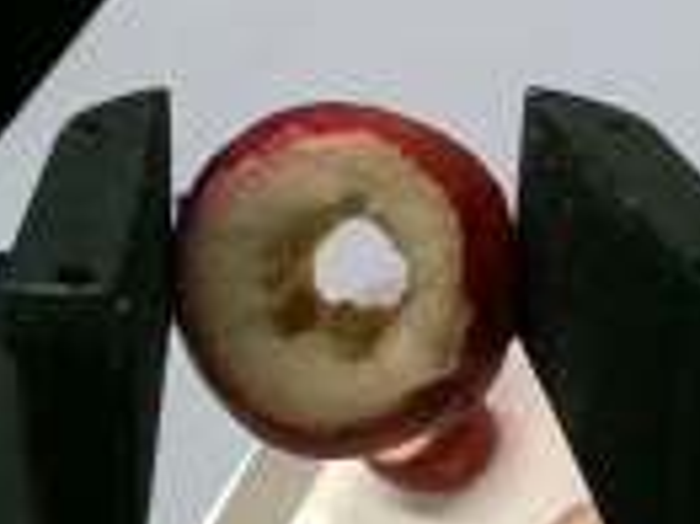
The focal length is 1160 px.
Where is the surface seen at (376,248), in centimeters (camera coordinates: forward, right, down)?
(34.1, 0.7, -0.5)

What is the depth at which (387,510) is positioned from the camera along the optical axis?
27.2cm

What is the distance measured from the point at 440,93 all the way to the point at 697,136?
10.1 cm

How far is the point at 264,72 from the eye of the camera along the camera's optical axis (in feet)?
1.498

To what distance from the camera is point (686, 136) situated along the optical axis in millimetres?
295

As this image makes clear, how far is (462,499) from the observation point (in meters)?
0.261

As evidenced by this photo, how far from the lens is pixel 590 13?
35.4cm

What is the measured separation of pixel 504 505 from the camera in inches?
10.01

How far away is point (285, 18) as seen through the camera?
47.8cm

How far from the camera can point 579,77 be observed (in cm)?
33.8

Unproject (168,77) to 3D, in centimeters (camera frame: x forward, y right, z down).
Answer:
(50.9, -8.2, -8.2)

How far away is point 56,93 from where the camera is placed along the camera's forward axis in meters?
0.582

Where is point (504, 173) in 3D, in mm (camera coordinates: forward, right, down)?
(327, 42, -25)
